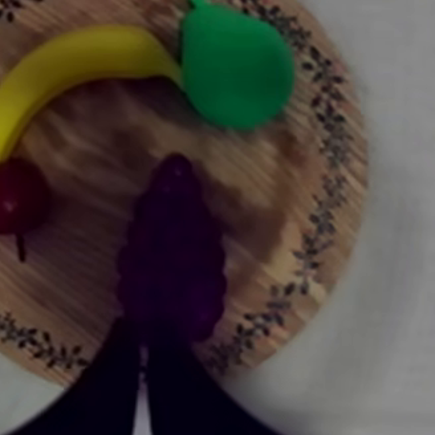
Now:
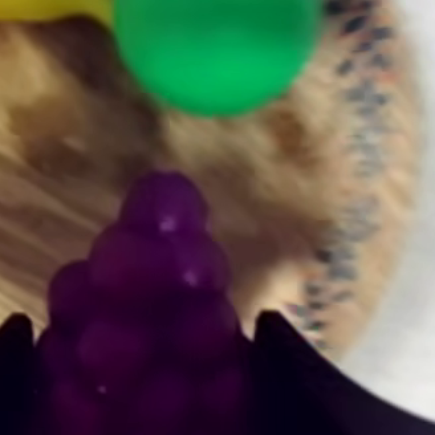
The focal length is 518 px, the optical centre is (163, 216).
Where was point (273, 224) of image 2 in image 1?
[279, 200]
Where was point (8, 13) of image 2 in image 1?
[115, 73]
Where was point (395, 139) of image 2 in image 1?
[349, 143]
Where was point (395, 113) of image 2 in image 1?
[346, 127]
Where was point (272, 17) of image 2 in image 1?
[268, 71]
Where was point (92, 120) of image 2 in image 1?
[165, 139]
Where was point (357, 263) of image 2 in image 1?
[334, 222]
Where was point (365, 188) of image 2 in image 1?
[334, 174]
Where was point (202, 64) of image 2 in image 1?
[232, 97]
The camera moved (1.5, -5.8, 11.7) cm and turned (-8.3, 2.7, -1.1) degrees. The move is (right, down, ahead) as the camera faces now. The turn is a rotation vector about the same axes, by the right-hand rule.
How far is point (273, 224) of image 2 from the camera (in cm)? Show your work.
Match in image 1: (279, 200)
Lens distortion: small
Corrected for the turn = (279, 200) rotated by (8.3, -2.7, 1.1) degrees = (256, 127)
Shift in y = 127 − 224 = -97 px
Pixels from centre = 127 − 216 = -89 px
Depth = (focal length × move down − pixels from centre × move ahead) / shift = (518 × (-5.8) − (-89) × 11.7) / (-97) = (-3004.4 − (-1041.3)) / (-97) = -1963.1 / (-97) = 20.2 cm
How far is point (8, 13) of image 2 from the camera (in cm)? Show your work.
Match in image 1: (115, 73)
Lens distortion: too large to triangulate
Depth ≈ 16.5 cm
